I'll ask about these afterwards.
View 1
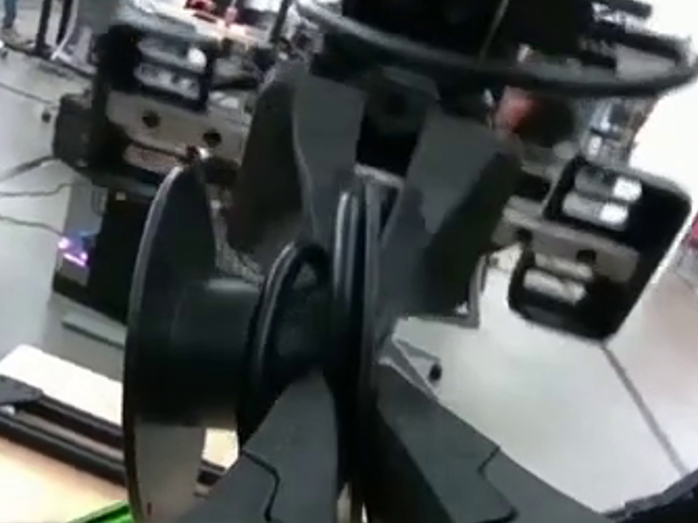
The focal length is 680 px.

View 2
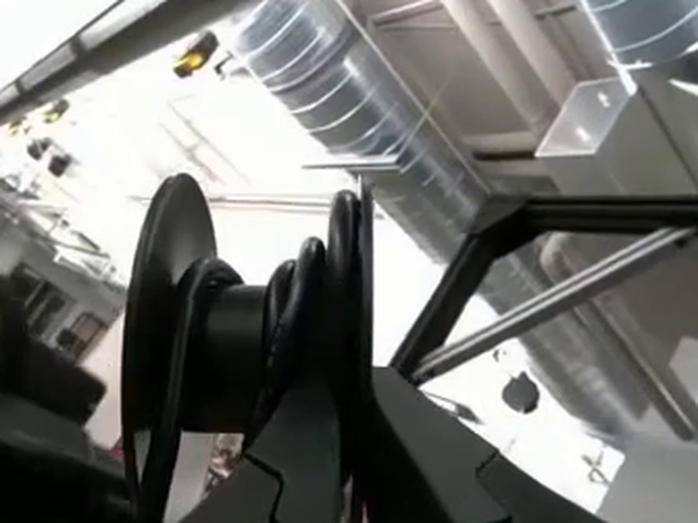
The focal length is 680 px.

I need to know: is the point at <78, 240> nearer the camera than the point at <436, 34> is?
no
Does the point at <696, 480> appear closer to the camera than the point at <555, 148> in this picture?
no
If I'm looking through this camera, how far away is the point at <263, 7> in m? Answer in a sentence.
The point at <263, 7> lies at roughly 2.695 metres from the camera.
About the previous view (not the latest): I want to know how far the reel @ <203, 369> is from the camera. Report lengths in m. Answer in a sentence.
Along the camera's viewing axis, the reel @ <203, 369> is 0.120 metres out.
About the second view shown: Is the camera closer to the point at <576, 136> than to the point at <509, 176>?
yes
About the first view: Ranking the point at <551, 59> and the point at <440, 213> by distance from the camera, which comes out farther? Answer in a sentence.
Of the point at <551, 59> and the point at <440, 213>, the camera is farther from the point at <551, 59>.
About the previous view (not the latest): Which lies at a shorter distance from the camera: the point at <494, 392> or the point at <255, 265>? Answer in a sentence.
Of the point at <494, 392> and the point at <255, 265>, the lower depth value goes to the point at <255, 265>.
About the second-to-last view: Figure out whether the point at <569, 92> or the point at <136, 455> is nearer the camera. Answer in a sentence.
Of the point at <136, 455> and the point at <569, 92>, the one in front from the camera's view is the point at <136, 455>.
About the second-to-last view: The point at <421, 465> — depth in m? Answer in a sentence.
The point at <421, 465> has a depth from the camera of 0.071 metres.
